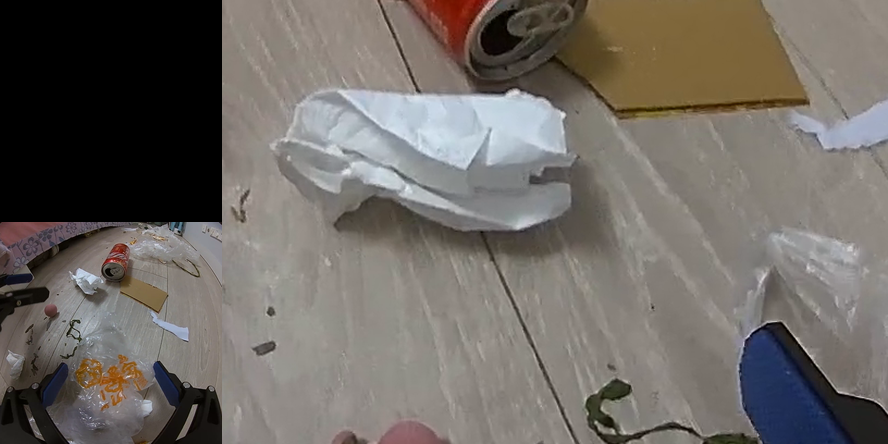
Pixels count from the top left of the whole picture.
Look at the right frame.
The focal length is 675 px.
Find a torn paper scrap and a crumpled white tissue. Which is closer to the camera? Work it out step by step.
Torn paper scrap: pixel (870, 122), depth ≈ 25.1 cm
Crumpled white tissue: pixel (435, 160), depth ≈ 18.6 cm
Compare the depths: 18.6 < 25.1
Closer: crumpled white tissue
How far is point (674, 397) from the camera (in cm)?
18.8
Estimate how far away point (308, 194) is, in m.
0.206
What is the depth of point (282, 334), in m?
0.198
